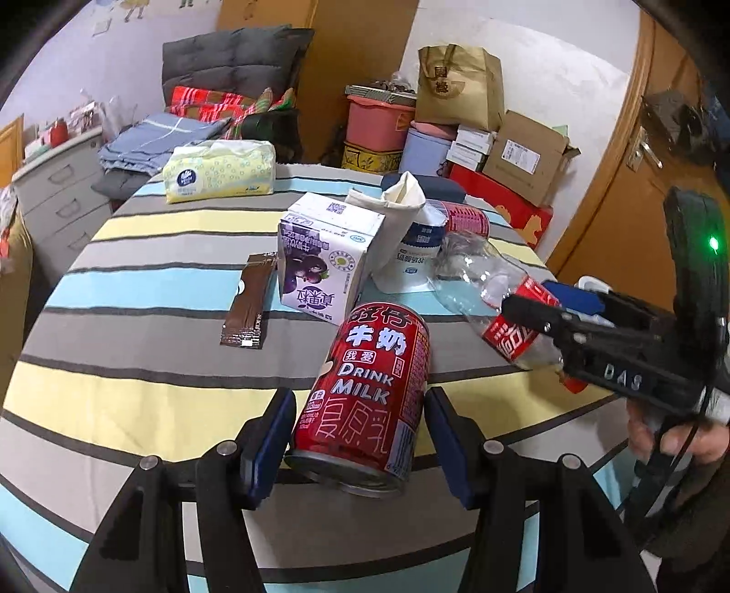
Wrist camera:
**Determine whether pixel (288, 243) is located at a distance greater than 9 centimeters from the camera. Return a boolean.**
True

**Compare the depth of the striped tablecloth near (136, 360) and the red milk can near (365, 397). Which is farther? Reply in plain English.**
Comparing the striped tablecloth near (136, 360) with the red milk can near (365, 397), the object at greater depth is the striped tablecloth.

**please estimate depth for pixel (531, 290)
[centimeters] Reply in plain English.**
Pixel (531, 290) appears at a camera distance of 16.1 centimeters.

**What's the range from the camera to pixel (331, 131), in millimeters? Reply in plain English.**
Pixel (331, 131) appears at a camera distance of 906 millimeters.

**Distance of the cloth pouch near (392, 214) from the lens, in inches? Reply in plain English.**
The estimated depth of the cloth pouch near (392, 214) from the camera is 6.1 inches.

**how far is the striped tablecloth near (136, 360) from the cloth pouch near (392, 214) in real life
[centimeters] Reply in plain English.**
The vector from the cloth pouch near (392, 214) to the striped tablecloth near (136, 360) has a length of 17.9 centimeters.

